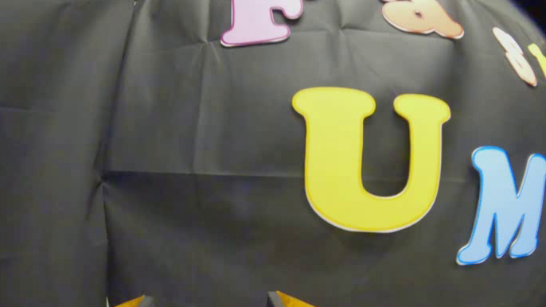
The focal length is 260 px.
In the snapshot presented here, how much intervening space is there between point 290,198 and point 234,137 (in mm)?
196

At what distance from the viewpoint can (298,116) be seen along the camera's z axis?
0.556m

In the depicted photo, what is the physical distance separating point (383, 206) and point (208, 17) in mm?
727

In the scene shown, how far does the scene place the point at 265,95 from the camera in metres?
0.574

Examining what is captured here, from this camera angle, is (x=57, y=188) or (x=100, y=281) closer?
(x=57, y=188)

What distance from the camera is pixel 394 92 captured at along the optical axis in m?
0.531

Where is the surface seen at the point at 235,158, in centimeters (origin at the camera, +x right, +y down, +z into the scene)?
(-8.1, 1.3, 55.8)

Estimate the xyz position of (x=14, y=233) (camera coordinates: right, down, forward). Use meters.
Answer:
(-0.557, 0.184, 0.312)

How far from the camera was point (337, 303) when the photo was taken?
1.563 ft

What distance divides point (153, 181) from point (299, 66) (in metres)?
0.478

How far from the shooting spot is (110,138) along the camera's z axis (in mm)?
606

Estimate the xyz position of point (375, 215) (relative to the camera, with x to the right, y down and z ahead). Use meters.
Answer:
(0.224, 0.139, 0.498)

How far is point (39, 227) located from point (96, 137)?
31.5cm

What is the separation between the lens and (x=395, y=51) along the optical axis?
0.545 metres

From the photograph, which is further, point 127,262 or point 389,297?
point 127,262

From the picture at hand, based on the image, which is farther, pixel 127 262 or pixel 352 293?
pixel 127 262

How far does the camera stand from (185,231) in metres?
0.541

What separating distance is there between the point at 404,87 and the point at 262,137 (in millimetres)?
372

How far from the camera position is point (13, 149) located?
34.0 centimetres

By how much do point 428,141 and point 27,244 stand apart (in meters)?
0.953

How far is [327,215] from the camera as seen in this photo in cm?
51.1
